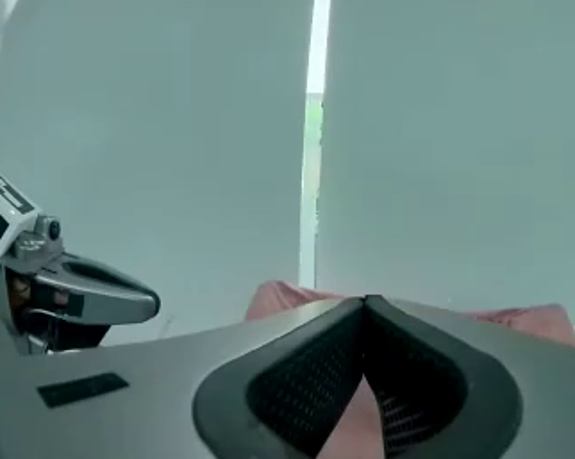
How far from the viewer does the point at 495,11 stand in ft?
1.497

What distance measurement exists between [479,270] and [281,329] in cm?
73.5

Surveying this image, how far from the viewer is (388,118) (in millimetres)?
597

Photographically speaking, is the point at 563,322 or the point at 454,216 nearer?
the point at 563,322

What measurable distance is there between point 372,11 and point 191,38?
53.0 centimetres

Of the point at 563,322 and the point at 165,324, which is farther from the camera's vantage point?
the point at 165,324

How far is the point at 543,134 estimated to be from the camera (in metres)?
0.501

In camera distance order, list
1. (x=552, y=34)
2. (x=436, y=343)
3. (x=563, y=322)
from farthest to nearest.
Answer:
(x=552, y=34) → (x=563, y=322) → (x=436, y=343)

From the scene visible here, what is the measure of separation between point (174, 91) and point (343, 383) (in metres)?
0.829

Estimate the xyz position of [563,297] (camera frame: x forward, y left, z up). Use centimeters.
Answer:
(57.1, -81.0, -27.2)

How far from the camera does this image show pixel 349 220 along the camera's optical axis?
0.665m

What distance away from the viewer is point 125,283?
0.788 ft

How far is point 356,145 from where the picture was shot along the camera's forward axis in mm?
628

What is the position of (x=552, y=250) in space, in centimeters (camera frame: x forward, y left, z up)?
(55.6, -74.5, -11.1)

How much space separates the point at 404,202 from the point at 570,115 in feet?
2.000

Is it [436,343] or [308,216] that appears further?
[308,216]

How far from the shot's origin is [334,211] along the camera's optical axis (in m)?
0.669

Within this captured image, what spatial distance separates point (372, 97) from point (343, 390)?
0.658 metres

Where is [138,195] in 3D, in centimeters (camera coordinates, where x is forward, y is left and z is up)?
(78.7, 43.9, 8.2)

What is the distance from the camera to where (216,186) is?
724mm

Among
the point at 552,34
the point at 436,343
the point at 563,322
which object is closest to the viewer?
the point at 436,343

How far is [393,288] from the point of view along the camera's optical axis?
0.672 metres

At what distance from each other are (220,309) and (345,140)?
57.0cm
